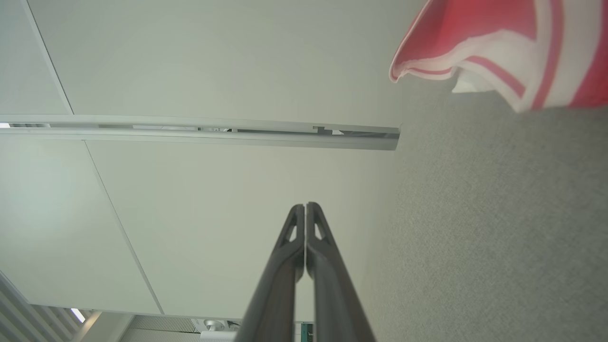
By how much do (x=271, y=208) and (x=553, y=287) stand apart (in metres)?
0.777

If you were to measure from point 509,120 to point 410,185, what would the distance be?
6.38 inches

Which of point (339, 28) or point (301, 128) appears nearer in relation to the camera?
point (339, 28)

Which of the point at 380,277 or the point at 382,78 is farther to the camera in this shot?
the point at 382,78

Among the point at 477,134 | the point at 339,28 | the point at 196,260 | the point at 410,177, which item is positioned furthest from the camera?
the point at 196,260

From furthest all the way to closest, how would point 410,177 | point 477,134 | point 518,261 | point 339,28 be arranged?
point 339,28
point 410,177
point 477,134
point 518,261

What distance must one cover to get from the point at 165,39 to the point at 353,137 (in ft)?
1.922

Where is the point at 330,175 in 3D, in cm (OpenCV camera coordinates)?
(9.2, -4.8, 77.9)

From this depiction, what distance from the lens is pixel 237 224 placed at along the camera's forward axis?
899 millimetres

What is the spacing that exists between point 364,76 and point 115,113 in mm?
761

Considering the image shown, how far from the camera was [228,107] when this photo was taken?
698mm

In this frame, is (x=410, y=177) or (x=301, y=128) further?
(x=301, y=128)

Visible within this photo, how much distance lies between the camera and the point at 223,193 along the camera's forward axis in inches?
32.87

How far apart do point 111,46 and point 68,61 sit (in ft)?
0.507

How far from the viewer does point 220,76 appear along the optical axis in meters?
0.654

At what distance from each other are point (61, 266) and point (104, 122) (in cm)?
82.5

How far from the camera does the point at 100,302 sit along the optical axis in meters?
1.172

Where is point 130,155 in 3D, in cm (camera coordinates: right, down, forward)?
(-57.9, -11.6, 77.2)

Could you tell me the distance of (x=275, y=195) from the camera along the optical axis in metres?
0.830

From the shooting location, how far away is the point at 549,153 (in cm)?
13.1

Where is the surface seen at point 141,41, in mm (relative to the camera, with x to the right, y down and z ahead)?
(-438, -402, 617)

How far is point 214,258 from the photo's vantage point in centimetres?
99.0

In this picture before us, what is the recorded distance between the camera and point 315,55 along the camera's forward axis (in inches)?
24.09
